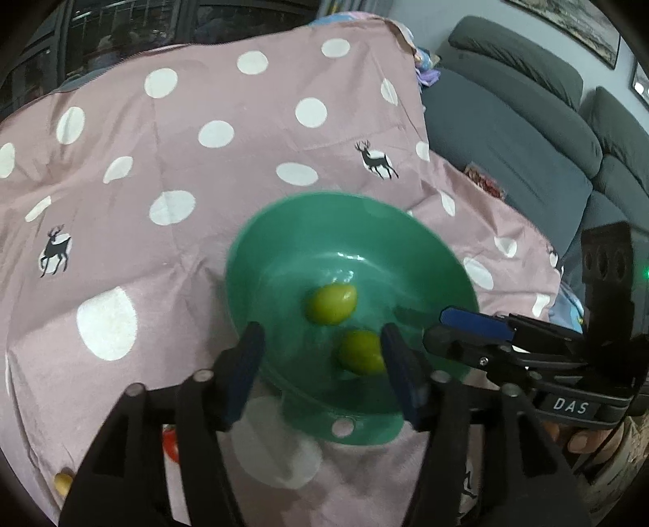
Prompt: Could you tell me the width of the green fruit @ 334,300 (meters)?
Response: 0.041 m

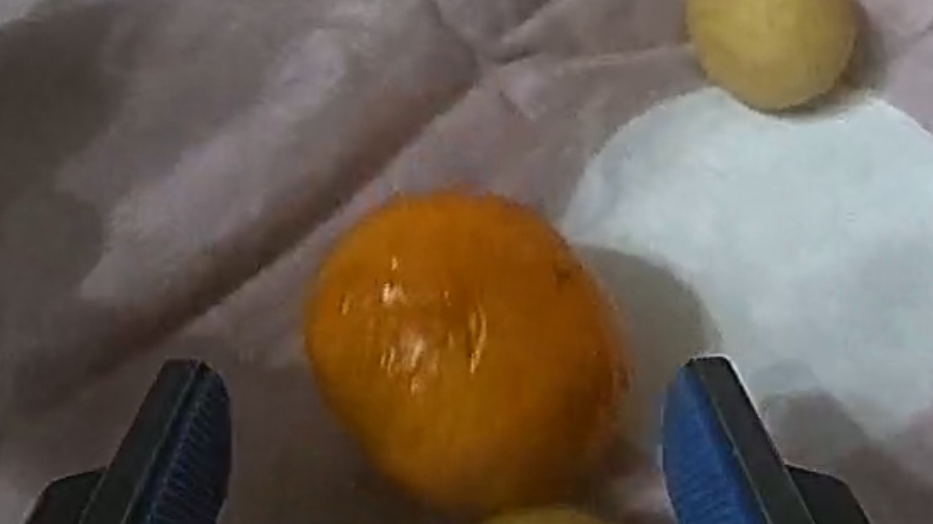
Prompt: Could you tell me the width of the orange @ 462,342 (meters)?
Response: 0.035 m

